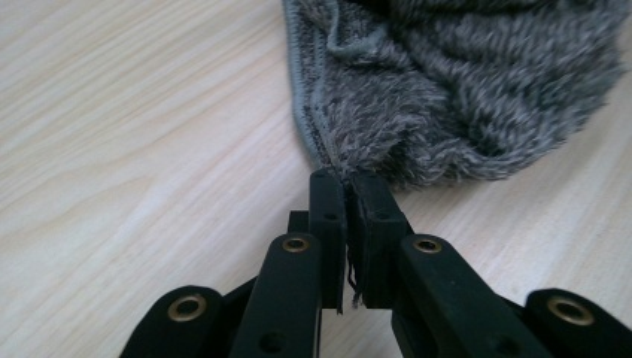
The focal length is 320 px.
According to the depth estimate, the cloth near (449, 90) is 10.9 cm from the camera.
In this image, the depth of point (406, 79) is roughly 12.0 cm.
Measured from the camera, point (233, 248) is 11.8 cm away.
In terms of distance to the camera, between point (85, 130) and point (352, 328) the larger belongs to point (85, 130).
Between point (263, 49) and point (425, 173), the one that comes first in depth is point (425, 173).
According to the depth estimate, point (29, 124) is 14.1 cm from the camera.
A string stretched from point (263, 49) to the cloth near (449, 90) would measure 9.6 cm.
